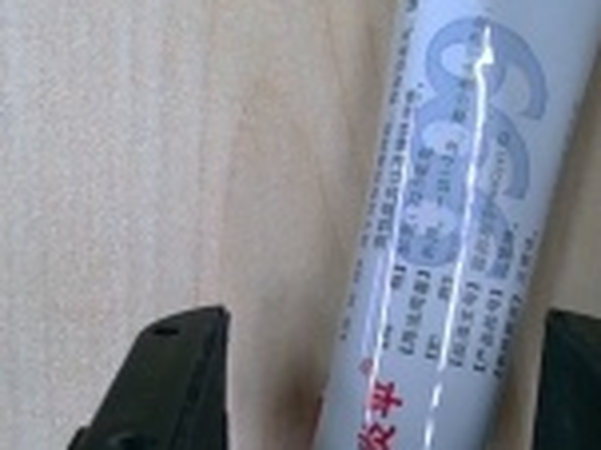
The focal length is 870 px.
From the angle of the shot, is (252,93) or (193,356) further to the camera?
(252,93)

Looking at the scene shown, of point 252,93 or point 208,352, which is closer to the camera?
point 208,352

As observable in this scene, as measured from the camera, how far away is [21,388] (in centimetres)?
12.3

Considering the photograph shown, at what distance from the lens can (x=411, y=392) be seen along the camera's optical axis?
0.335 ft

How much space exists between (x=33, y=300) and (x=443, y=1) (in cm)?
7.0

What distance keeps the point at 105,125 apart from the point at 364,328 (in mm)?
50

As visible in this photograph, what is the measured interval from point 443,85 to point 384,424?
0.042 metres

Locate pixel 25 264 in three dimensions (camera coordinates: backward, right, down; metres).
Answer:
(-0.125, -0.040, 0.006)

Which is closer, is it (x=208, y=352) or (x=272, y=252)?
(x=208, y=352)

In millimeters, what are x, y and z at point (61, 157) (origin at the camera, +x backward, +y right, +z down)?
(-127, -35, -10)

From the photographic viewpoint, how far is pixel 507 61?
0.110m

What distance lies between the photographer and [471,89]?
0.358 feet

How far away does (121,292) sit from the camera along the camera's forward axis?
12.4cm

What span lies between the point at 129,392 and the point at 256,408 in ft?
0.150

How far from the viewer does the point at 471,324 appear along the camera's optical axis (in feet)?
0.340

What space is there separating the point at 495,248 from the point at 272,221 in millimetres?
34

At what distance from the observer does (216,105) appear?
0.415ft

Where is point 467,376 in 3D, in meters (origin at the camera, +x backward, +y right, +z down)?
(-0.103, 0.020, 0.018)

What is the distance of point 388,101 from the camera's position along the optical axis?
0.375 feet

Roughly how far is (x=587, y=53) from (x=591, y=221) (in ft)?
0.076

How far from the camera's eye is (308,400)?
121 millimetres
